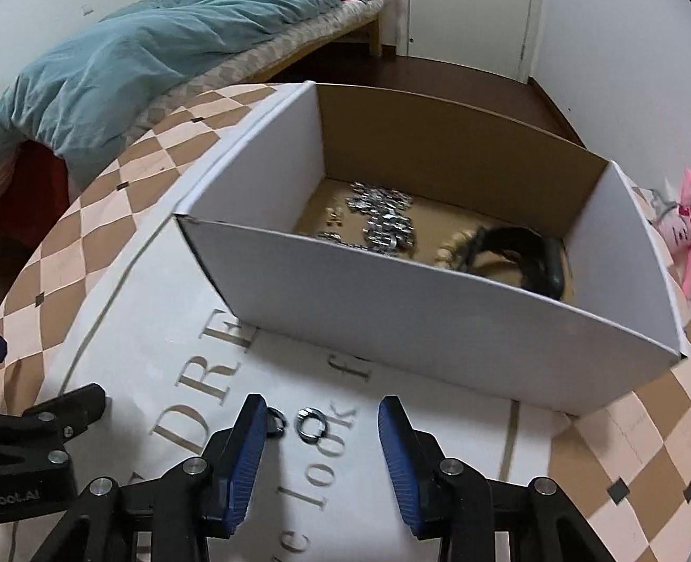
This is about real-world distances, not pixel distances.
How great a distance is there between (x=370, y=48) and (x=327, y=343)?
235.1cm

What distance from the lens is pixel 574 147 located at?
134 mm

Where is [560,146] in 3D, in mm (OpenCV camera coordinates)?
(117, -77, 138)

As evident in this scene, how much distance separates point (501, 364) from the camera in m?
0.104

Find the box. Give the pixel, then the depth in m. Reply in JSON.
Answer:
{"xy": [430, 306], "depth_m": 0.091}

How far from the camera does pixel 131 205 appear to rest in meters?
0.213

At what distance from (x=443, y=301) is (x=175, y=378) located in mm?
122

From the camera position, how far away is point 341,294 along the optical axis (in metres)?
0.100

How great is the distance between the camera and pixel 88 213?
215 millimetres

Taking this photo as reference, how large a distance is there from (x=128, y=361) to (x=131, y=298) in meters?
0.041

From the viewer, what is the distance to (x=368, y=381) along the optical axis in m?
0.133

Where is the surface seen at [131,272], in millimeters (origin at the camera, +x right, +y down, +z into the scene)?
(-133, -9, 172)

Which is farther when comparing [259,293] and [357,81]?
[357,81]

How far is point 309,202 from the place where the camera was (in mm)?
197

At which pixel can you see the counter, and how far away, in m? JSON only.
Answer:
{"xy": [478, 424], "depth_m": 0.120}

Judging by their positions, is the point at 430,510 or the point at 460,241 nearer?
the point at 430,510

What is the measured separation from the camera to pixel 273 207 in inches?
6.08

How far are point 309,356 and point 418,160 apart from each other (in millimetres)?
128
